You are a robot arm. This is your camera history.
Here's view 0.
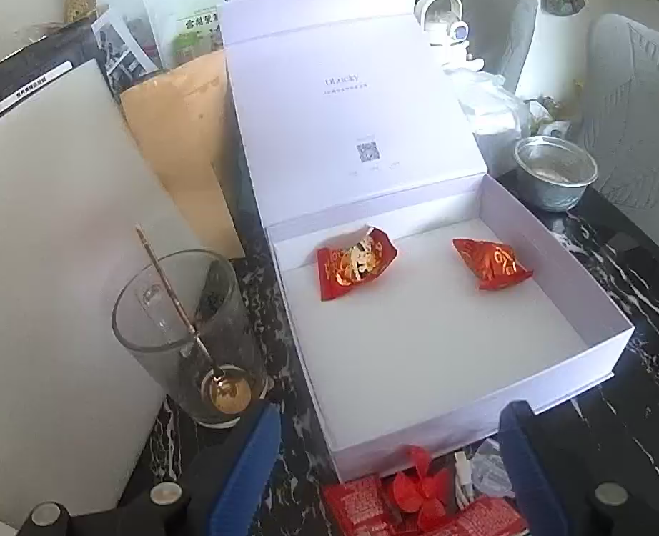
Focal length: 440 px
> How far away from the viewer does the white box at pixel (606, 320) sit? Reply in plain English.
Its depth is about 27.4 cm.
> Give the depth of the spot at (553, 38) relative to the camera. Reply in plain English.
I'd say 181.9 cm.
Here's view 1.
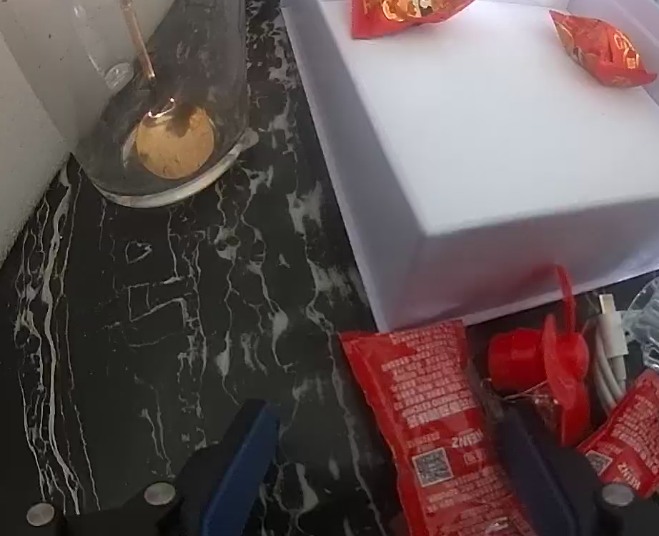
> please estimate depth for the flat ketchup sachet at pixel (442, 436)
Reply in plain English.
Maybe 10.8 cm.
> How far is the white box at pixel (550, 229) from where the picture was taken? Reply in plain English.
Depth: 9.6 cm.
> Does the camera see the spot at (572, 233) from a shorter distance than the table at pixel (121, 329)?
yes
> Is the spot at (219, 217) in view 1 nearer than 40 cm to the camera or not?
yes
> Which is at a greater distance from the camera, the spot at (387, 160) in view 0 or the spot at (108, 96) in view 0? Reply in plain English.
The spot at (387, 160) in view 0 is further away.
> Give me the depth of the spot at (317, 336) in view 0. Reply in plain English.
I'd estimate 35.6 cm.
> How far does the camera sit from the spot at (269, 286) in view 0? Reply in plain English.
The spot at (269, 286) in view 0 sits about 41.4 cm away.
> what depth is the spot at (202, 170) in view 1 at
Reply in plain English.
Its depth is about 15.7 cm.
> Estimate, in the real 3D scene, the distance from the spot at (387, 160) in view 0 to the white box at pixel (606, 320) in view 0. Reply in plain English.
That's roughly 23.9 cm.
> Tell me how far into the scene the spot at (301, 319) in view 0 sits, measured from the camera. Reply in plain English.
Close to 37.1 cm.
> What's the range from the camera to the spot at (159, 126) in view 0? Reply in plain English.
I'd estimate 35.0 cm.
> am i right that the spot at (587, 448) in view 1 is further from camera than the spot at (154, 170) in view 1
no
